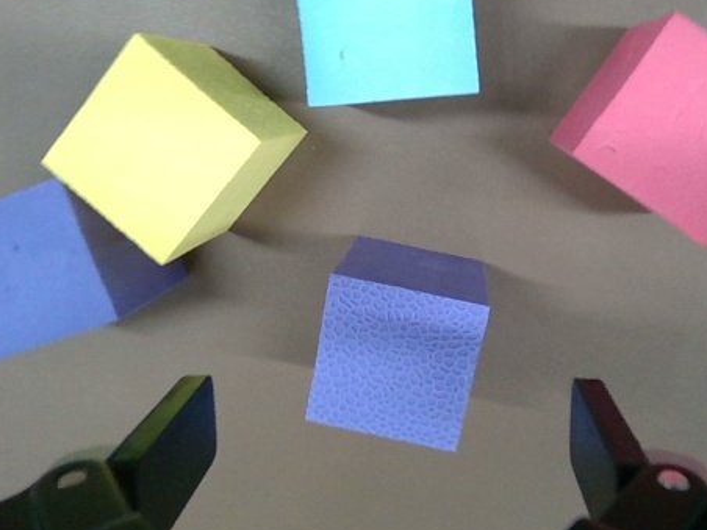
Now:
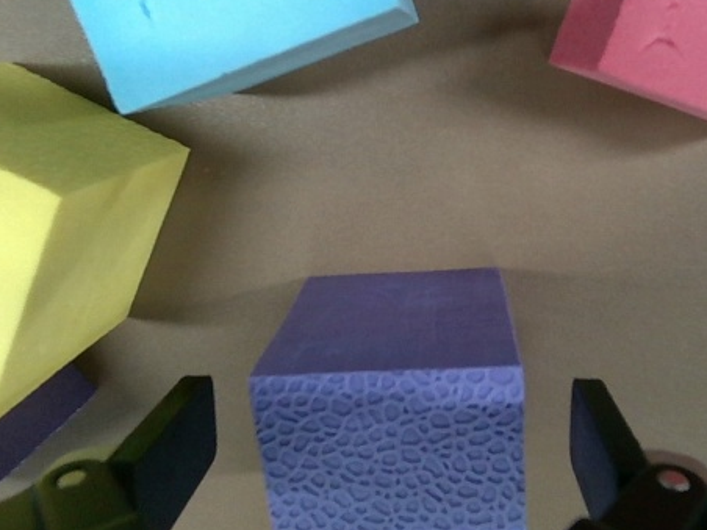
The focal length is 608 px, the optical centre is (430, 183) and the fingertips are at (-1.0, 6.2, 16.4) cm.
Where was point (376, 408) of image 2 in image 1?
[399, 310]
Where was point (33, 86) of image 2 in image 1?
[225, 66]
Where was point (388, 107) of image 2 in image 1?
[442, 140]
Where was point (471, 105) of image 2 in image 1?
[494, 153]
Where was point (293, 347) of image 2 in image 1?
[355, 266]
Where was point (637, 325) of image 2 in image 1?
[562, 323]
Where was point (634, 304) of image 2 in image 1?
[563, 308]
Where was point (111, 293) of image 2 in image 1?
[234, 210]
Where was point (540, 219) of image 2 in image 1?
[518, 237]
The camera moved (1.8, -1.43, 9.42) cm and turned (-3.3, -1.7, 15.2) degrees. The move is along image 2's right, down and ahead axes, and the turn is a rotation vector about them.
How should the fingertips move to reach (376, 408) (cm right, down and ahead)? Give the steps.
In image 1: (399, 310)
Lens distortion: small
Without the rotation = (399, 310) rotated by (3.3, 1.7, -15.2) degrees = (447, 275)
Parallax in y = 275 - 408 = -133 px
Pixels from centre = 275 - 183 = 92 px
Depth = (focal length · move down - pixels from centre · move ahead) / parallax = (608 · (-1.43) - 92 · 9.42) / (-133) = (-869.44 - 866.64) / (-133) = -1736.08 / (-133) = 13.1 cm
Right of the camera = (x - centre x) · depth / focal length = (376 - 430) · 13.1 / 608 = -1.2 cm
Down from the camera = (y - centre y) · depth / focal length = (408 - 183) · 13.1 / 608 = 4.8 cm
From the fingertips = (right, down, depth) - fingertips = (-1.2, 4.8, 13.1) - (-1.0, 6.2, 16.4) = (-0.2, -1.4, -3.3) cm
Between the fingers? maybe
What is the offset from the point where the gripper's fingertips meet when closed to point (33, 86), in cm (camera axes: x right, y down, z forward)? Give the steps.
In image 1: (225, 66)
Lens distortion: small
Without the rotation = (225, 66) rotated by (3.3, 1.7, -15.2) degrees = (215, 87)
Parallax in x = 215 - 33 = 182 px
Pixels from centre = 215 - 430 = -215 px
Depth = (focal length · move right - pixels from centre · move ahead) / parallax = (608 · 1.8 - (-215) · 9.42) / 182 = (1094.4 - (-2025.3)) / 182 = 3119.7 / 182 = 17.1 cm
Right of the camera = (x - centre x) · depth / focal length = (33 - 430) · 17.1 / 608 = -11.2 cm
Down from the camera = (y - centre y) · depth / focal length = (86 - 183) · 17.1 / 608 = -2.7 cm
From the fingertips = (right, down, depth) - fingertips = (-11.2, -2.7, 17.1) - (-1.0, 6.2, 16.4) = (-10.2, -8.9, 0.7) cm
Between the fingers? no
